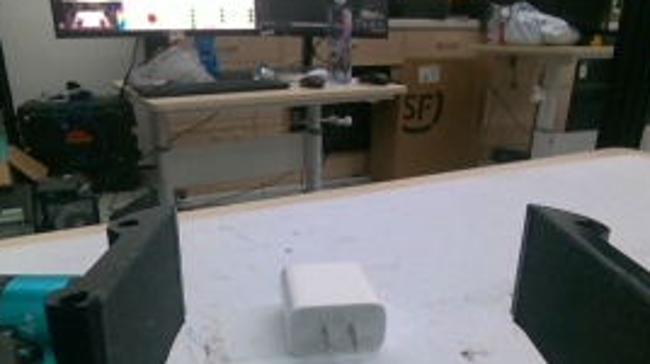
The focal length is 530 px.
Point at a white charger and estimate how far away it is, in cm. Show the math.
Position in the image: (333, 311)
Opposite edges: (285, 311), (382, 304)
Size in the image = sqrt((382 - 285)^2 + (311 - 304)^2) = 97 px
Real size: about 4.6 cm
Depth = focal length * real size / size in the image = 530 * 4.6 / 97 = 25.1 cm
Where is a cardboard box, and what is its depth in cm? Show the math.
Position in the image: (425, 129)
Opposite edges: (374, 117), (481, 117)
Size in the image = 481 - 374 = 107 px
Real size: about 58.8 cm
Depth = focal length * real size / size in the image = 530 * 58.8 / 107 = 291.3 cm
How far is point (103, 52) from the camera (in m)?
2.866
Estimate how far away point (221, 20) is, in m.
1.684
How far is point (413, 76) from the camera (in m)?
2.620
